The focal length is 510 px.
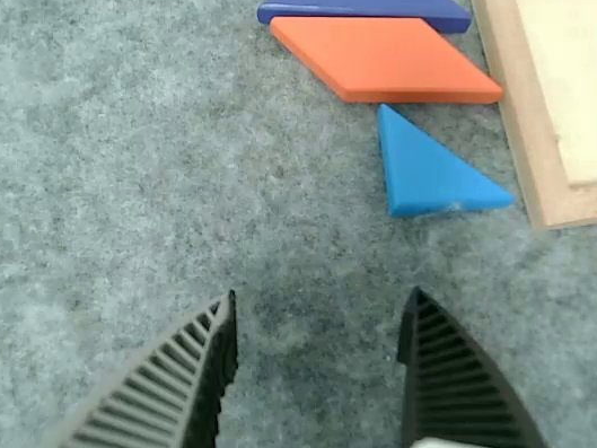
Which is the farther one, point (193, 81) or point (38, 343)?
point (193, 81)

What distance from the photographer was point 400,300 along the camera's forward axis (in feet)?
0.48

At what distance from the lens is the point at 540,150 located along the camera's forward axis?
151mm

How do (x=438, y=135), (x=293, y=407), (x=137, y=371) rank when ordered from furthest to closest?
(x=438, y=135)
(x=293, y=407)
(x=137, y=371)

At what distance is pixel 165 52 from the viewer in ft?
0.56

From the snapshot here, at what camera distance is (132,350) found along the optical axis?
5.69 inches

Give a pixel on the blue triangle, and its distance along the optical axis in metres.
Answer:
[428,178], 0.147 metres

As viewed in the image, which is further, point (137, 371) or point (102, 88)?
point (102, 88)

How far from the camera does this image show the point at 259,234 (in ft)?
0.50

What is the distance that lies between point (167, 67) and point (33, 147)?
0.05 m

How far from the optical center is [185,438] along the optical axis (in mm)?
82

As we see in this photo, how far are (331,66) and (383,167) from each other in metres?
0.04

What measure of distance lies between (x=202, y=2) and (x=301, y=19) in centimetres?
3.7

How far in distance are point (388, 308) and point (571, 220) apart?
0.06 metres

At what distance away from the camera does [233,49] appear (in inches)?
6.68

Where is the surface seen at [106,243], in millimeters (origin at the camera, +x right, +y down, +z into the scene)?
(-58, 6, 153)

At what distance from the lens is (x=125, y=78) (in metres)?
0.17

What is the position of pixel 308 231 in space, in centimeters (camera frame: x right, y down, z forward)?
(0.3, 0.2, 15.3)
